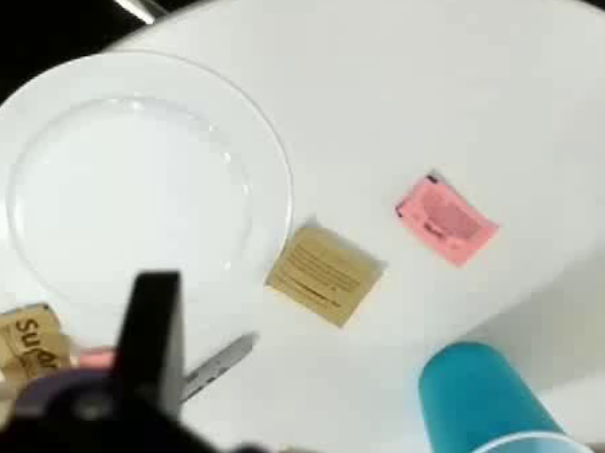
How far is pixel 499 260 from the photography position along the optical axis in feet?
2.047

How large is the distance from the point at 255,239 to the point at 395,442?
187 millimetres

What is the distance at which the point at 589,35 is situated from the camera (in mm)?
570

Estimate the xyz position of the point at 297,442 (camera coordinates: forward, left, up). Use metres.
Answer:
(0.667, 0.004, -0.146)

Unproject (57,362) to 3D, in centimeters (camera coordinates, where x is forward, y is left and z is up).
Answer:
(60.4, 15.2, -8.4)

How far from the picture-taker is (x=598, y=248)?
0.632m

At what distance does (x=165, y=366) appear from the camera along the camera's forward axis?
0.131 m

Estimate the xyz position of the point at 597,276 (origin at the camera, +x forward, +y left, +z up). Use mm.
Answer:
(641, -188, -32)

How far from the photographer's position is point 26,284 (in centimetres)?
58.2

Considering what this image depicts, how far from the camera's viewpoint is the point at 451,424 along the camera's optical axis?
0.581 meters

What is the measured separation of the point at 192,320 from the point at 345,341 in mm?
99

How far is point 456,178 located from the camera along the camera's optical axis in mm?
595

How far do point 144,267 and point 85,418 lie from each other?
0.483 meters

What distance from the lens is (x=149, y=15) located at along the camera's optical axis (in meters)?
1.229

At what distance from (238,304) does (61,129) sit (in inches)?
6.14

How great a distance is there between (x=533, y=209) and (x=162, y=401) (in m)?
0.510

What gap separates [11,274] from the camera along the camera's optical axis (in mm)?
577

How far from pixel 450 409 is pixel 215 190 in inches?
7.49
